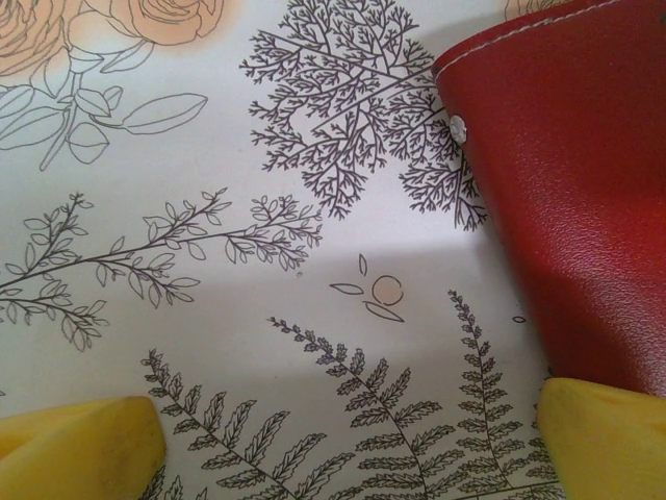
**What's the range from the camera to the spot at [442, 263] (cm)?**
About 9.9 centimetres

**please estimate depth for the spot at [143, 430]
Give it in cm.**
About 8.9 centimetres

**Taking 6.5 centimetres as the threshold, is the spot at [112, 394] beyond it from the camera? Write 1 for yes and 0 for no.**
1

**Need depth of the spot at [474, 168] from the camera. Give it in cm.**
About 9.5 centimetres

